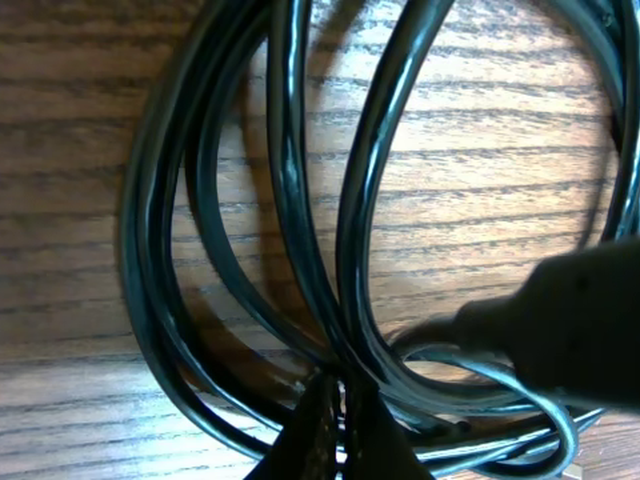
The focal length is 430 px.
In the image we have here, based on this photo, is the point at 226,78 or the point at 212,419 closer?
the point at 226,78

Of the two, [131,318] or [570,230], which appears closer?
[131,318]

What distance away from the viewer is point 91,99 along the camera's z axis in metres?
0.063

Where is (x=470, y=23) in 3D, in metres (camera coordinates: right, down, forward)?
(0.026, -0.037, 0.072)

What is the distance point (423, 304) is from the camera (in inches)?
3.87

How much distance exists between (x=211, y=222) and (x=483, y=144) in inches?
2.11

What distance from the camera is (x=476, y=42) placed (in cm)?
7.4

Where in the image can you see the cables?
(143, 254)

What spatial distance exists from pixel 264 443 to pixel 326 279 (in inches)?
1.76

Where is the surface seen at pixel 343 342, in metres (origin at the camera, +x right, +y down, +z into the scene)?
(0.005, 0.020, 0.085)

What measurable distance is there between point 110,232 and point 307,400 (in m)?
0.044

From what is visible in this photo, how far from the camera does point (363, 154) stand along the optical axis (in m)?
0.073

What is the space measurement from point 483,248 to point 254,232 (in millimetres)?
52

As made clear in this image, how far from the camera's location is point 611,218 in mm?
94

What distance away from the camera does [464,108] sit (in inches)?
3.11

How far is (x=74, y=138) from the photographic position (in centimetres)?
6.4

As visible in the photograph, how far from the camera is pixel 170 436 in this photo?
0.310 ft
